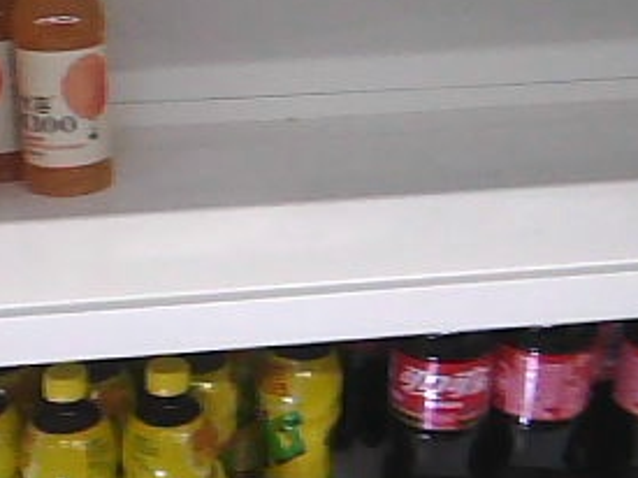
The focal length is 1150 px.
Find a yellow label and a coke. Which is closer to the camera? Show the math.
Yellow label: at (66, 467), depth: about 76.4 cm
Coke: at (437, 370), depth: about 85.7 cm
Depths: 76.4 < 85.7
Closer: yellow label
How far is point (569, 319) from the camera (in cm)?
68.7
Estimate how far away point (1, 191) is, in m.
0.817
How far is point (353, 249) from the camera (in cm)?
71.7
